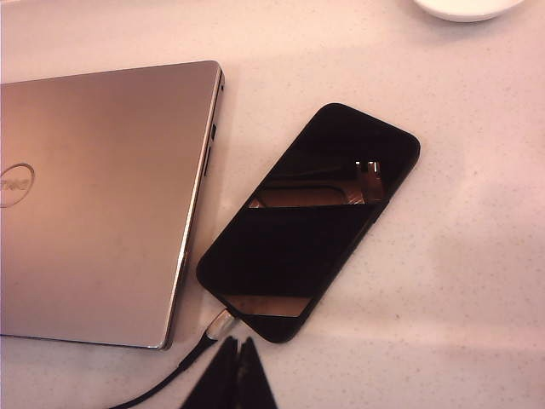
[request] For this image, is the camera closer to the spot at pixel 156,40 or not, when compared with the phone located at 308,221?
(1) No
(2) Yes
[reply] (1)
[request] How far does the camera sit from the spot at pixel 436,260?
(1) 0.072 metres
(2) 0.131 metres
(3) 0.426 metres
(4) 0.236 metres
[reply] (4)
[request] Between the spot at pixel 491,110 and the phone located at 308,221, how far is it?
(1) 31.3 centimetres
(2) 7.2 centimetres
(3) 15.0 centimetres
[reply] (3)
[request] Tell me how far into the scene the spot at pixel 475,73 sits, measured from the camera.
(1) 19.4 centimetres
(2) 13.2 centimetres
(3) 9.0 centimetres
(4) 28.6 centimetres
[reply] (4)
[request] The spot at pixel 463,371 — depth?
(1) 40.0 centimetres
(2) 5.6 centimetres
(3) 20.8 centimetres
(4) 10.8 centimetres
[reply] (3)
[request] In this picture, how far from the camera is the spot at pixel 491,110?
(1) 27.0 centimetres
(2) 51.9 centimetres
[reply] (1)
